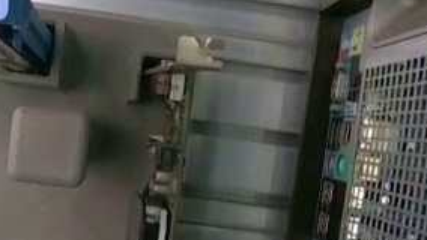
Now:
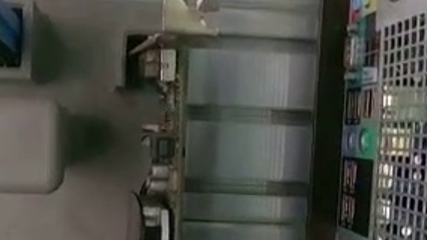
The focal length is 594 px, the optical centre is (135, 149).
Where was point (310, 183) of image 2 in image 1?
[292, 198]
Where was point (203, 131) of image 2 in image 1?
[203, 144]
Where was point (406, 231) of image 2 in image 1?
out of view
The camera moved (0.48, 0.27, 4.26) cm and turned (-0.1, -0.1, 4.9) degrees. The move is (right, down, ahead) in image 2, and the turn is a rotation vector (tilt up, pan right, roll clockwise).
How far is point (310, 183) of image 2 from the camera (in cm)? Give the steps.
In image 1: (292, 198)
Lens distortion: small
Without the rotation = (292, 198) rotated by (0.1, 0.1, -4.9) degrees = (297, 183)
Parallax in x = 297 - 310 = -13 px
Pixels from centre = 297 - 135 = 162 px
Depth = (focal length * move right - pixels from centre * move ahead) / parallax = (594 * 0.48 - 162 * 4.26) / (-13) = (285.12 - 690.12) / (-13) = -405 / (-13) = 31.2 cm
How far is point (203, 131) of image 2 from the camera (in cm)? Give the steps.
In image 1: (203, 144)
Lens distortion: small
Without the rotation = (203, 144) rotated by (0.1, 0.1, -4.9) degrees = (203, 137)
Parallax in y = 137 - 131 = 6 px, too small to triangulate
Estimated depth ≈ 32.7 cm
